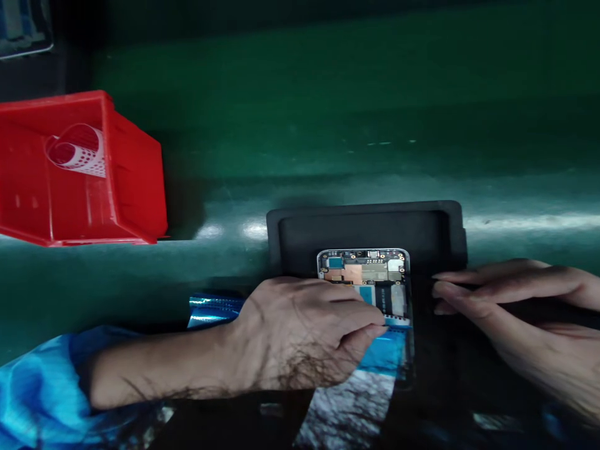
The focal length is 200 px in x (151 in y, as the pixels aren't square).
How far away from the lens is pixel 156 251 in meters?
0.183

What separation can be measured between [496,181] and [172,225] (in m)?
0.306

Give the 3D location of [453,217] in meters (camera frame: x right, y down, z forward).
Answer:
(0.120, -0.008, 0.180)

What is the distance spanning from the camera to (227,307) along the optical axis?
0.168 meters

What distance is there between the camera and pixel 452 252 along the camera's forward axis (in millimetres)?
181

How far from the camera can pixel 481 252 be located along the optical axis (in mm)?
204

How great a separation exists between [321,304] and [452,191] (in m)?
0.178

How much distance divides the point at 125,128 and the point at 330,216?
0.190 m

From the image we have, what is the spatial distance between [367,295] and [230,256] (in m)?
0.134

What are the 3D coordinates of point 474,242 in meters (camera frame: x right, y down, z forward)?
(0.152, 0.021, 0.204)

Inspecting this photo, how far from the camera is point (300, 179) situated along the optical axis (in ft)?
0.635

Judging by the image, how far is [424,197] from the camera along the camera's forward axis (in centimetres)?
20.1

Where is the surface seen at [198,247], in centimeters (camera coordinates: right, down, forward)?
(-10.5, 3.1, 18.7)

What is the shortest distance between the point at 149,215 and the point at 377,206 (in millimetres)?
196

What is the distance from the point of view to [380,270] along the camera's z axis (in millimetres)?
182

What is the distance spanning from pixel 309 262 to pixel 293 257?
1.6 centimetres

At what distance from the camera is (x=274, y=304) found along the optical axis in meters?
0.125

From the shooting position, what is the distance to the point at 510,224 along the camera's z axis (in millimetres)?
207
